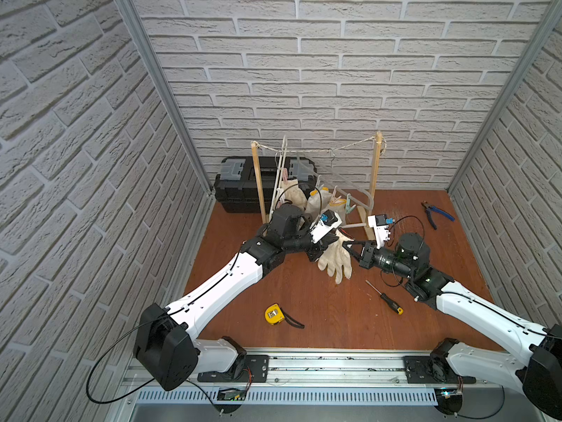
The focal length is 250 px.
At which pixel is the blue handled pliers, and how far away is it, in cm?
(429, 209), 114.7 cm
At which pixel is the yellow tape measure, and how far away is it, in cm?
(274, 313), 83.2 cm
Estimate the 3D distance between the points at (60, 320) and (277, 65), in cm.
88.7
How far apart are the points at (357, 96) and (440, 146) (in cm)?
44.1
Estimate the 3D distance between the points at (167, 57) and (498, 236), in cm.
130.6
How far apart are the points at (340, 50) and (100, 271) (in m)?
0.923
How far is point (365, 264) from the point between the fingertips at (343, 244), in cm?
10.6
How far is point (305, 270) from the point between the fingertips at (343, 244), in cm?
28.3
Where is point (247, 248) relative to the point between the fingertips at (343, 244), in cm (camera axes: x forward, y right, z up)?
-18.3, -22.7, 1.3
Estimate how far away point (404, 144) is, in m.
1.086
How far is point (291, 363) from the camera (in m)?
0.769
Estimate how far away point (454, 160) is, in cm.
114.2
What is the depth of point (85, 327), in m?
0.609
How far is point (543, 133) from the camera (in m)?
0.760
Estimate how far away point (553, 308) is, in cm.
72.6
